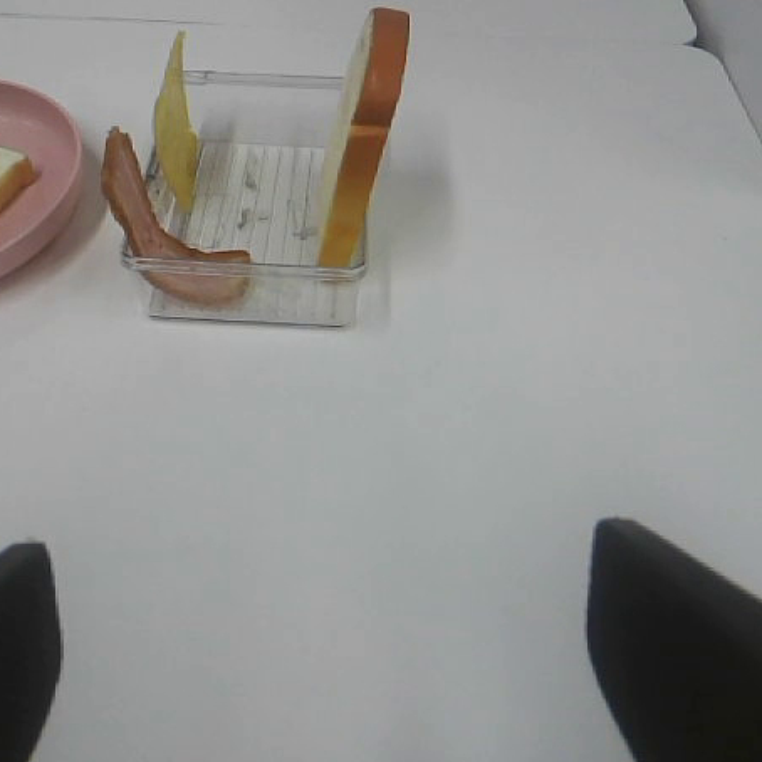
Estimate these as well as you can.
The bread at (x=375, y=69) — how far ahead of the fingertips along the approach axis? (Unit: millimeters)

346 mm along the approach axis.

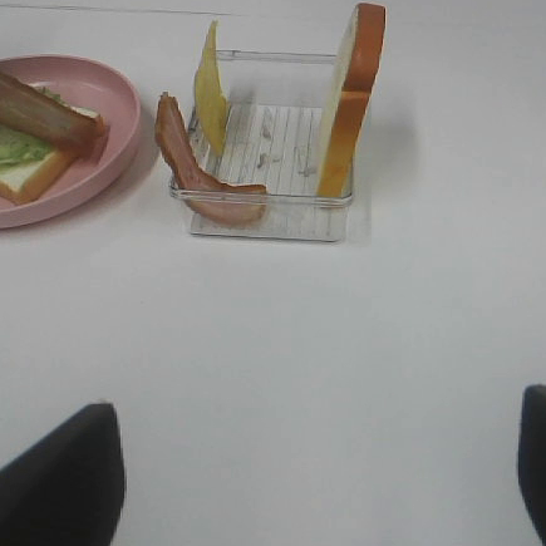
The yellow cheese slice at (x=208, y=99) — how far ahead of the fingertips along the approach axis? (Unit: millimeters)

441 mm along the approach axis.

